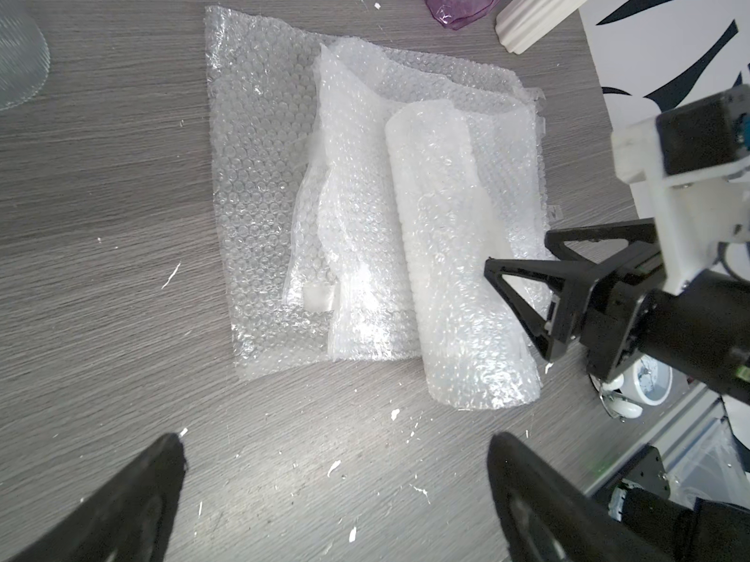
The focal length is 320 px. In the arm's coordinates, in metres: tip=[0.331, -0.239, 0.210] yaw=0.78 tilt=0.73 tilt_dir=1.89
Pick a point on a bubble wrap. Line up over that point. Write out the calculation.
Bubble wrap: pixel (478, 362)
Going straight down, the gripper lands at: (250, 376)
Gap right in the image ≈ 0.185 m
Gap up in the image ≈ 0.009 m
Image right, in the arm's axes = (cos(yaw), sin(yaw)) = (cos(0.78), sin(0.78)) = (0.711, 0.703)
Image up, in the arm's axes = (-sin(yaw), cos(yaw)) = (-0.703, 0.711)
Move = gap right * image right + gap up * image up = 0.185 * (0.711, 0.703) + 0.009 * (-0.703, 0.711) = (0.125, 0.136) m
New position = tip + move = (0.331, -0.239) + (0.125, 0.136) = (0.456, -0.103) m
Distance to move = sqrt(0.125^2 + 0.136^2) = 0.185 m
Lined up already (within 0.02 m)? 0.185 >= 0.02, so no
